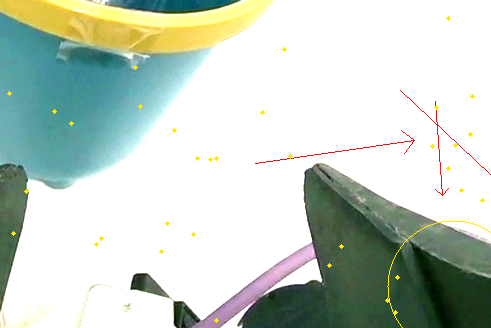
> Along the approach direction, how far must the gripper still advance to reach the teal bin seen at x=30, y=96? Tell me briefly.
Something like 13.2 centimeters.
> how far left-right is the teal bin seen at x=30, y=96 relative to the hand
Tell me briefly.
Something like 9.4 centimeters left.
